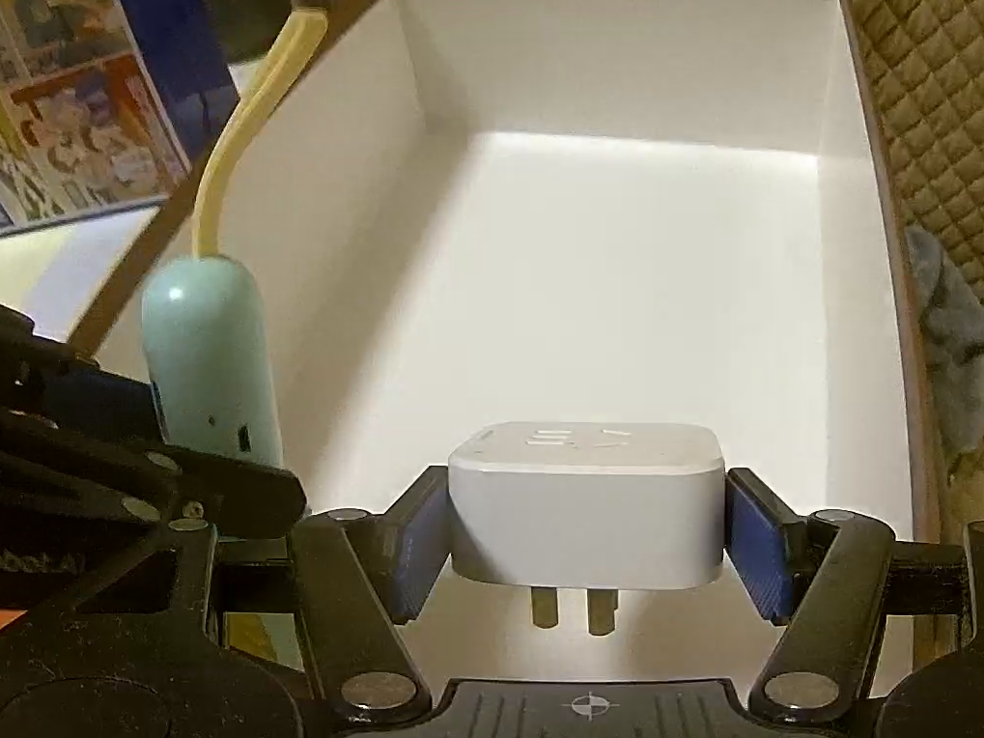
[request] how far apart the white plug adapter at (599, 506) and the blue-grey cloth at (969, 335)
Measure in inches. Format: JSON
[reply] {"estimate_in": 22.1}
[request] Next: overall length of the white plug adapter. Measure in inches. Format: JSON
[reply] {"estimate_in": 1.9}
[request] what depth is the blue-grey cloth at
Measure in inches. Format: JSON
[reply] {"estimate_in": 22.6}
